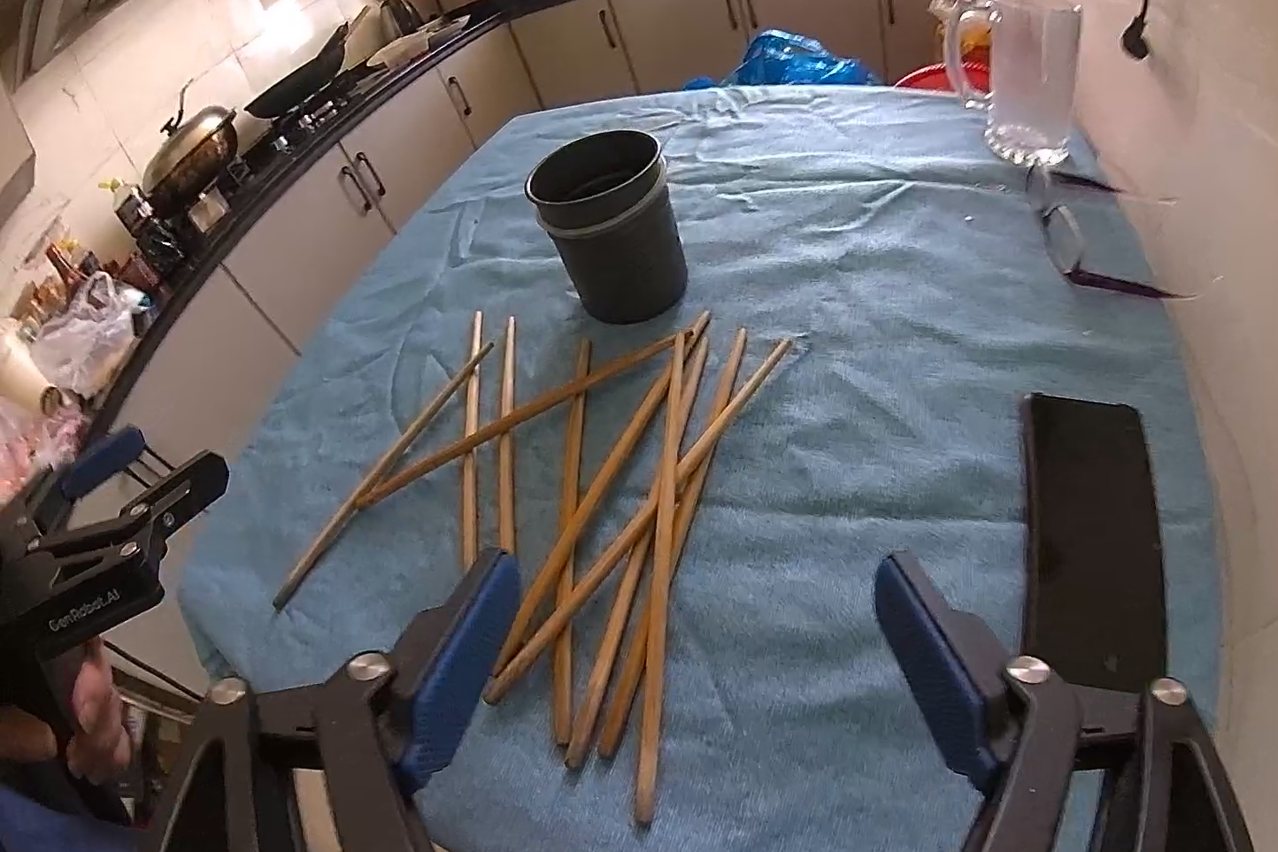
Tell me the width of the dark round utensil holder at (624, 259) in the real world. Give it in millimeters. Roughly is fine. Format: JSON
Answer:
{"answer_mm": 70}
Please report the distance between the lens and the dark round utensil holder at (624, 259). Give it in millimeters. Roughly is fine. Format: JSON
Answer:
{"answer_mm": 302}
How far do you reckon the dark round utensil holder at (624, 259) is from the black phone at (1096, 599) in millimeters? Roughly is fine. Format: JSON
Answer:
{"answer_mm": 299}
